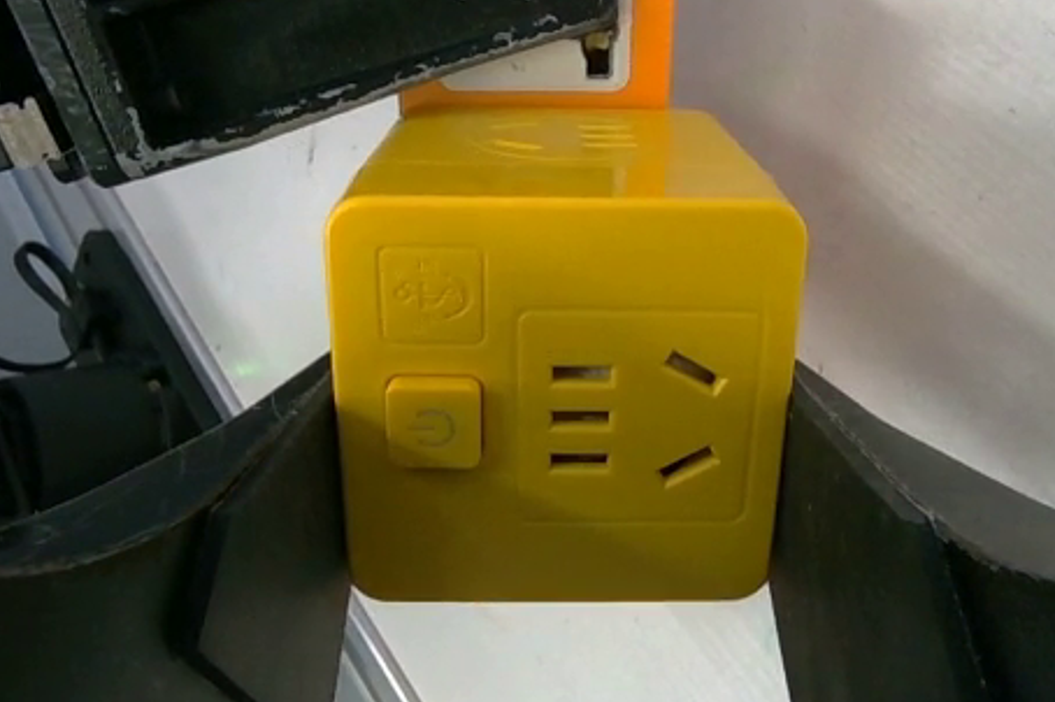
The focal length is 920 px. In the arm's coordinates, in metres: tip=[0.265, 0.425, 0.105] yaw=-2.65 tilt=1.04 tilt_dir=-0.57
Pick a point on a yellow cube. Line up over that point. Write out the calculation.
Yellow cube: pixel (565, 361)
Going straight down, the gripper lands at: (808, 328)
Offset right in the picture: about 0.024 m (measured in the arm's xy plane; from this camera angle, the point appears left of the landing spot)
Offset up in the picture: about 0.006 m (measured in the arm's xy plane; from this camera angle, the point appears below the landing spot)
Picture right, in the arm's axes = (cos(yaw), sin(yaw)) = (cos(-2.65), sin(-2.65)) = (-0.882, -0.472)
Picture up, in the arm's axes = (-sin(yaw), cos(yaw)) = (0.472, -0.882)
Move = offset right * picture right + offset up * picture up = 0.024 * (-0.882, -0.472) + 0.006 * (0.472, -0.882) = (-0.018, -0.017) m
New position = tip + move = (0.265, 0.425) + (-0.018, -0.017) = (0.247, 0.408) m
Distance to move = sqrt((-0.018)^2 + (-0.017)^2) = 0.025 m
Lined up to begin with (within 0.02 m)? 0.025 >= 0.02, so no
